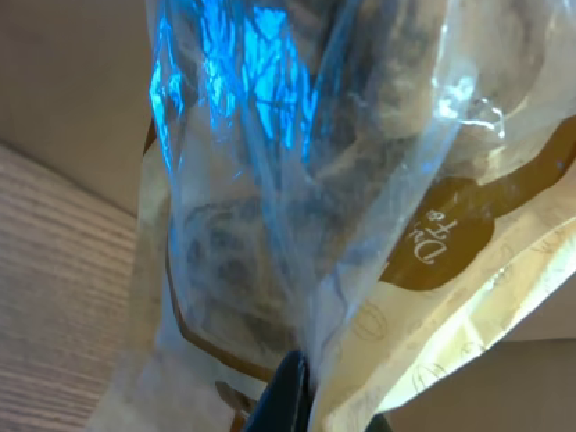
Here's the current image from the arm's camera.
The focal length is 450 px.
**Question:** Say the depth of the spot at (72, 188).
**Answer:** From the lens, the spot at (72, 188) is about 13.2 in away.

**Question:** Length of the straight line joining the spot at (72, 188) and the spot at (24, 86)?
**Answer:** The spot at (72, 188) and the spot at (24, 86) are 3.5 in apart.

**Question:** Of the two, the spot at (82, 375) and the spot at (482, 400), which one is farther back?
**Answer:** As for the spot at (82, 375) and the spot at (482, 400), the farther away is the spot at (482, 400).

**Question:** How far off is the spot at (82, 100) from whoever took this picture?
**Answer:** The spot at (82, 100) is at a depth of 10.8 in.

**Question:** From the camera's point of view, is the spot at (292, 378) more than 2 in away? (Y/N)
**Answer:** Y

**Question:** Please determine how far apart the spot at (82, 375) and the spot at (71, 322) are.
**Answer:** The spot at (82, 375) and the spot at (71, 322) are 1.4 in apart.

